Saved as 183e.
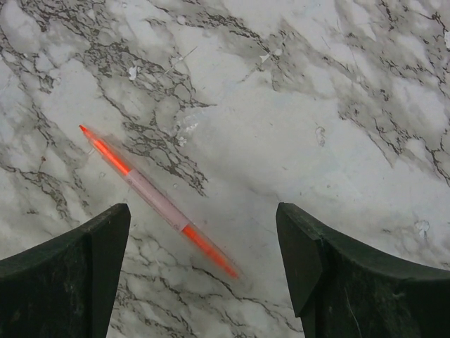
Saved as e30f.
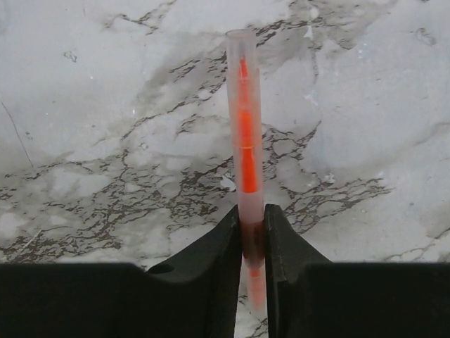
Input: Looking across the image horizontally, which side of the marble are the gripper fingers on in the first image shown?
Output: Left.
